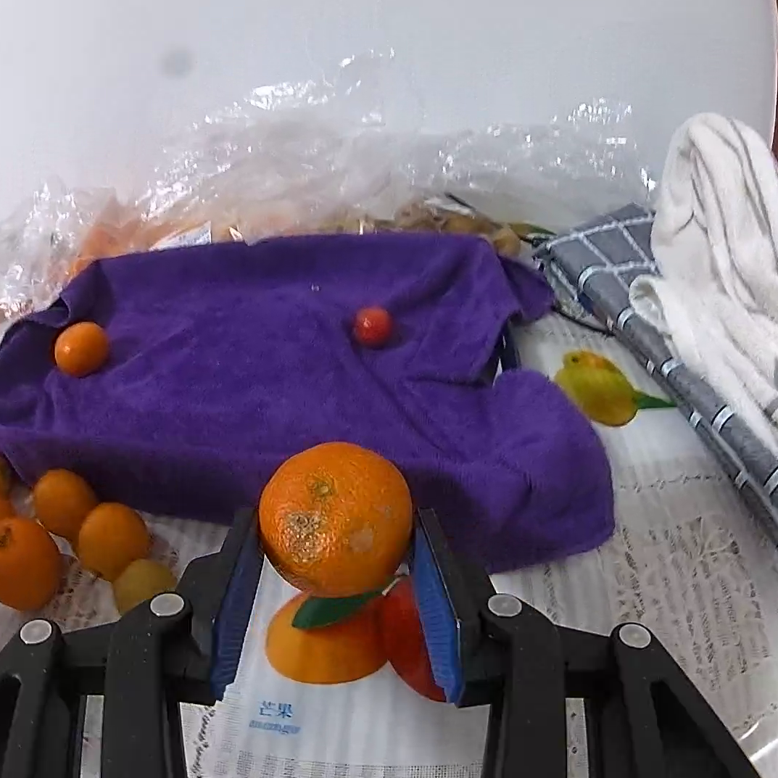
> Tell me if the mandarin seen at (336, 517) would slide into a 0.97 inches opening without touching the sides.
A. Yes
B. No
B. No
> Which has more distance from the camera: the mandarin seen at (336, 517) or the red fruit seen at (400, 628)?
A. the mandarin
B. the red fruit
B. the red fruit
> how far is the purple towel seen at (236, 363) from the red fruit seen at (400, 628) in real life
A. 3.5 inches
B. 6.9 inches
B. 6.9 inches
